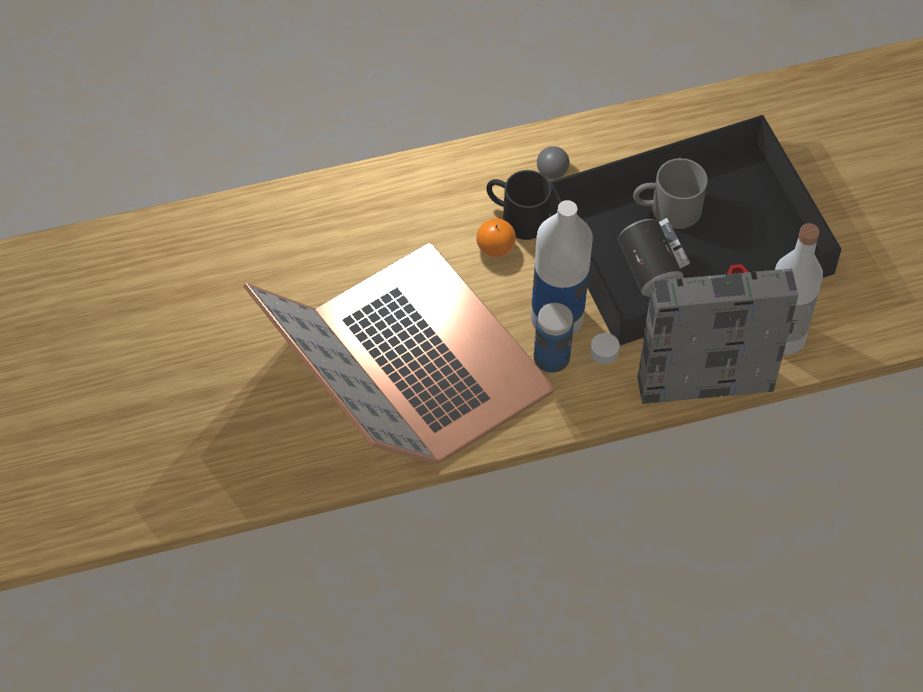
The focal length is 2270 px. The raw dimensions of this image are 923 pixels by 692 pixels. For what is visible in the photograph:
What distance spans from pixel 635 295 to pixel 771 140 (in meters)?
0.38

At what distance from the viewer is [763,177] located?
3922mm

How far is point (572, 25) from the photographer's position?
4.96 m

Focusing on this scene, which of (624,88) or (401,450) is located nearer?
(401,450)

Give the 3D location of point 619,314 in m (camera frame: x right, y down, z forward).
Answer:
(0.257, -0.050, 3.681)

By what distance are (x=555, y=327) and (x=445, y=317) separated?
0.23 metres

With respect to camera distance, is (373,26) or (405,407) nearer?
(405,407)

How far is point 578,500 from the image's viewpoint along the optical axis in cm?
434.0

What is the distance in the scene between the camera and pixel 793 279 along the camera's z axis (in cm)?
346.8

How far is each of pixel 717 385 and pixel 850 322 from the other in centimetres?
28.0

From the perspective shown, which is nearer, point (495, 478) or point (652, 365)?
point (652, 365)

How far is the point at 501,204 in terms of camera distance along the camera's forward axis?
385.6 centimetres

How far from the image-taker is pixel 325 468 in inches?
142.02

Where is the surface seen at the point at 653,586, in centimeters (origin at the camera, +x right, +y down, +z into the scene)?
(35.8, 45.0, 424.6)

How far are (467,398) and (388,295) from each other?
236 millimetres

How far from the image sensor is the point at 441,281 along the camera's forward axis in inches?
149.04

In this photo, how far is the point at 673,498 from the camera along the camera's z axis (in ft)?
14.26
